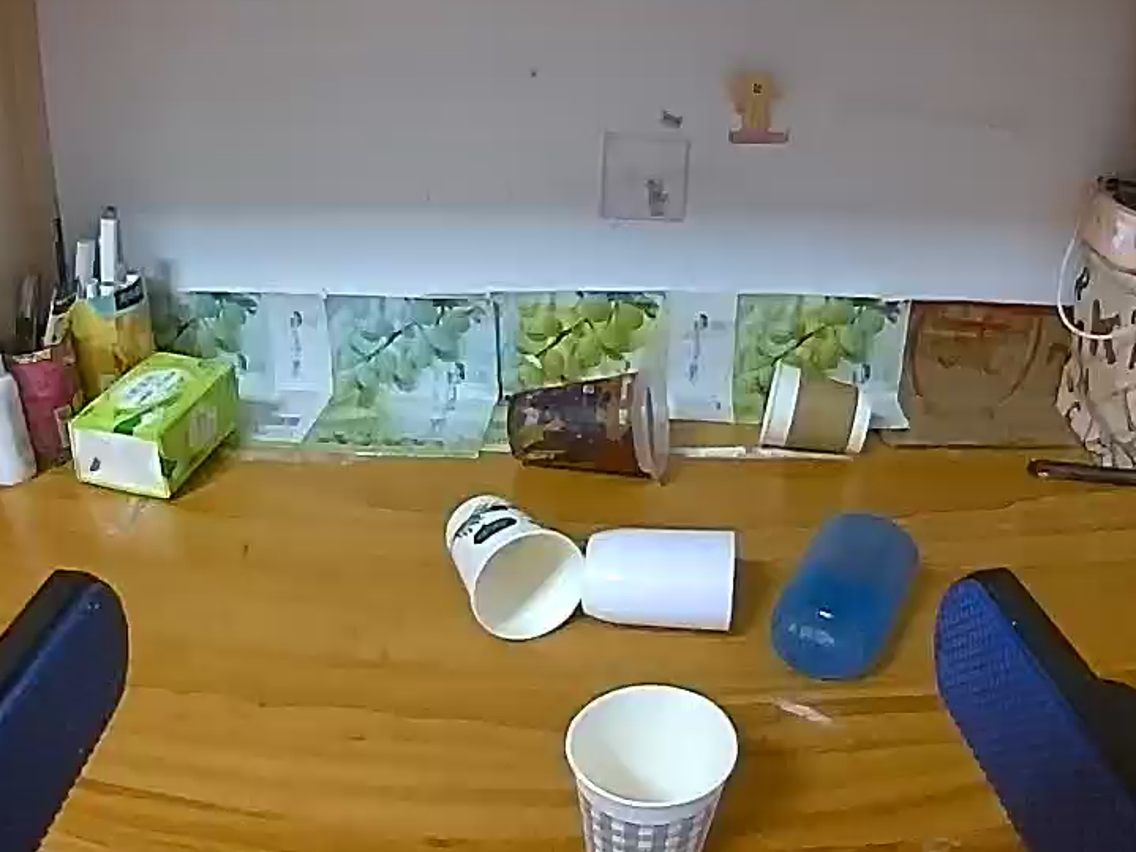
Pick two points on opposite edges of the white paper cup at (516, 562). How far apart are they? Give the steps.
Real span ~ 7.0 cm
Edge pixels: (459, 585), (571, 541)
Span in pixels = sqrt((571 - 459)**2 + (585 - 541)**2) = 120 px
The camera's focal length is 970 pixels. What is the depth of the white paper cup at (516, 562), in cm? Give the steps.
Depth = focal length * real span / span in pixels = 970 * 7.0 / 120 = 56.6 cm
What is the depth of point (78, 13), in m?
0.777
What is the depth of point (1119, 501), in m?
0.634
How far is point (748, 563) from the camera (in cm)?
61.2
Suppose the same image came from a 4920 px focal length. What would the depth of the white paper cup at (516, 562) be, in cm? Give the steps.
Depth = focal length * real span / span in pixels = 4920 * 7.0 / 120 = 287.0 cm
